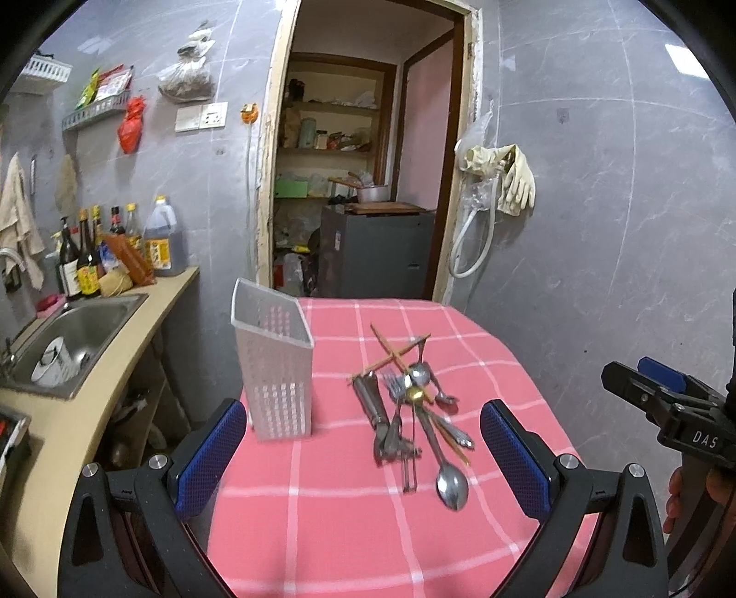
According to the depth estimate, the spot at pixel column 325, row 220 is 165.7 centimeters from the camera.
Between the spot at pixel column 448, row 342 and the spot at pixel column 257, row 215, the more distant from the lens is the spot at pixel column 257, row 215.
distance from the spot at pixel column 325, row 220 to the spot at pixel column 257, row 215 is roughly 90.2 centimeters
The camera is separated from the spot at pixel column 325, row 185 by 197.9 centimeters.
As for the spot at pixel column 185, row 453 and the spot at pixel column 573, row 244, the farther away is the spot at pixel column 573, row 244.
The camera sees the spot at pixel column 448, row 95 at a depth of 113.7 centimeters.
